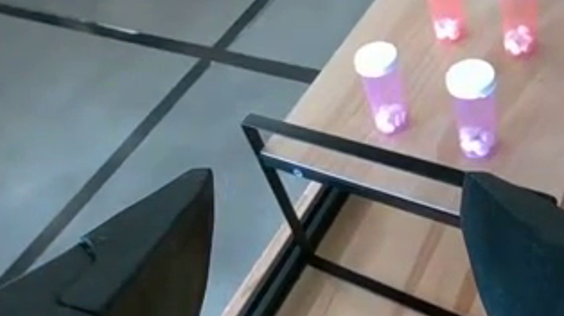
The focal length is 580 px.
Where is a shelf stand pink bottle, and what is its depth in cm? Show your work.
Position in the image: (381, 88)
Edge pixels: (372, 41), (391, 133)
Apparent span = √((391 − 372)² + (133 − 41)²) = 94 px
True span ≈ 6.4 cm
Distance = focal length × true span ÷ apparent span = 580 × 6.4 ÷ 94 = 39.5 cm
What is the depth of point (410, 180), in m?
0.358
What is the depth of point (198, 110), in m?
2.126
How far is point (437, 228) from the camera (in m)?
0.501
